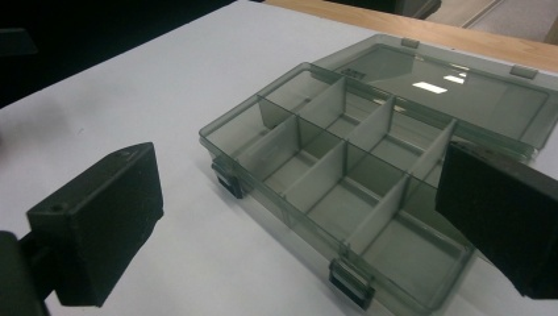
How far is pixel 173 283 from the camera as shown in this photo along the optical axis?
19.1cm

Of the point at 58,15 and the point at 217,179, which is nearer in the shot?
the point at 217,179

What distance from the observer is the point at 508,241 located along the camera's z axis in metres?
0.07

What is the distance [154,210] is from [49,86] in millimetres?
519

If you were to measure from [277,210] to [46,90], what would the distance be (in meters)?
0.43

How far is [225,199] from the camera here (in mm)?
232

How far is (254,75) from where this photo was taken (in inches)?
13.96

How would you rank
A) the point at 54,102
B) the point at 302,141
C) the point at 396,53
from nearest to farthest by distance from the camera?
the point at 302,141
the point at 396,53
the point at 54,102

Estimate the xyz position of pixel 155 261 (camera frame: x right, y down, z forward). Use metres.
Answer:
(-0.088, 0.074, 0.204)

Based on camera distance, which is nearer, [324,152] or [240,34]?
[324,152]

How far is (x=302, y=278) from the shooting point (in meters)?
0.18

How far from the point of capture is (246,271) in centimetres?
18.9

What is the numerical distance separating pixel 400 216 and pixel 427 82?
6.43 inches

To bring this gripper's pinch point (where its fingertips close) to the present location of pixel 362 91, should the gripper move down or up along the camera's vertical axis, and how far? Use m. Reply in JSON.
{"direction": "up", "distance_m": 0.064}

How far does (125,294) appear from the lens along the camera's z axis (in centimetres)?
19.1

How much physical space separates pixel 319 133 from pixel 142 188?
0.517 ft

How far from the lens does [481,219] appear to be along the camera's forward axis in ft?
0.24

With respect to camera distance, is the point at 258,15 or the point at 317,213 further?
the point at 258,15

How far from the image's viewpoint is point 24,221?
0.25 meters

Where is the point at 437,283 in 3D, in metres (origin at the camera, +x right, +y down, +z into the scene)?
(0.094, 0.074, 0.167)

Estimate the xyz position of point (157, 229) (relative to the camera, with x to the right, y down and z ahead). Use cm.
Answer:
(-9.4, 5.6, 22.1)

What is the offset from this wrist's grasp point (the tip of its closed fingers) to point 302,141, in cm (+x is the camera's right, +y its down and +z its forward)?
(1.1, -2.0, 13.4)

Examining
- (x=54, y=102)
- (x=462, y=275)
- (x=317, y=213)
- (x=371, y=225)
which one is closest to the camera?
(x=462, y=275)

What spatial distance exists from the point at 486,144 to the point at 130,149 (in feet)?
0.70

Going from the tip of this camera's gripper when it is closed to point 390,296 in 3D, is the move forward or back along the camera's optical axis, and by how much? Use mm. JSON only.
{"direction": "forward", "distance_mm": 27}

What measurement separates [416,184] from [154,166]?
15.1 centimetres

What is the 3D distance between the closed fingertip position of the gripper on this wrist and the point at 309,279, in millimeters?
97
